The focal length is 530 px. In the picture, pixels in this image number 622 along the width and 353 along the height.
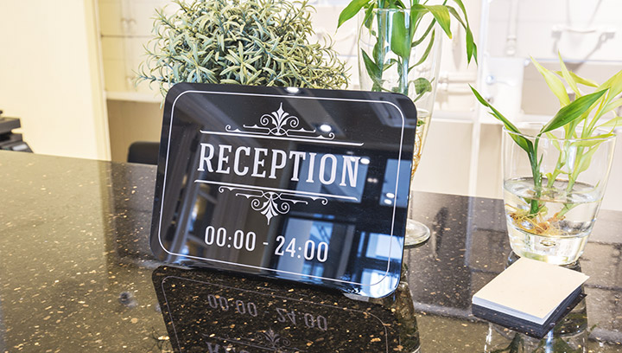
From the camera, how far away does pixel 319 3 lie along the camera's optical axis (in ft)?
9.62

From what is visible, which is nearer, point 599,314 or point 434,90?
point 599,314

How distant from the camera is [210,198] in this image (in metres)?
0.63

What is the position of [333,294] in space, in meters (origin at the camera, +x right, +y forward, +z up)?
(0.02, 0.57, -0.12)

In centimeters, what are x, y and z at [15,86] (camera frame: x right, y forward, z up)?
(-190, 344, 58)

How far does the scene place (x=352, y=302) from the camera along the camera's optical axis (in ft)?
1.80

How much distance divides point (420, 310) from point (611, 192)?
2.66 m

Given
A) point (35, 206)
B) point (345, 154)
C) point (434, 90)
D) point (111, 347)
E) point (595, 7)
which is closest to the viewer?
point (111, 347)

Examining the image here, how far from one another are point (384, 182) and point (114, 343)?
31 centimetres

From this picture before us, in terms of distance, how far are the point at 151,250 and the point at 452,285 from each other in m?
0.35

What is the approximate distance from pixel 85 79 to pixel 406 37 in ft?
10.4

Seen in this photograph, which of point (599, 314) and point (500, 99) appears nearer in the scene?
point (599, 314)

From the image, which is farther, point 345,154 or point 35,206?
point 35,206

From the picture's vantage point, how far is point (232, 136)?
2.06 ft

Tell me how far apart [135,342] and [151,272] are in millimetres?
149

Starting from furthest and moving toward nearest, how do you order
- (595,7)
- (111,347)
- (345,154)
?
(595,7) → (345,154) → (111,347)

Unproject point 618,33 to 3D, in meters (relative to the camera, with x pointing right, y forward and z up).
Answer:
(1.45, 2.51, 0.67)

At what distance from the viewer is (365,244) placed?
1.83 ft

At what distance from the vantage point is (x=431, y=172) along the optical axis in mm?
3029

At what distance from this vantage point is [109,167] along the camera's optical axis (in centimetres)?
111

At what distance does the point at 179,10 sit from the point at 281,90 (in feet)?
0.62

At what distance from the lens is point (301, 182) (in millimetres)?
597

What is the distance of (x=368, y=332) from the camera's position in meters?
0.49
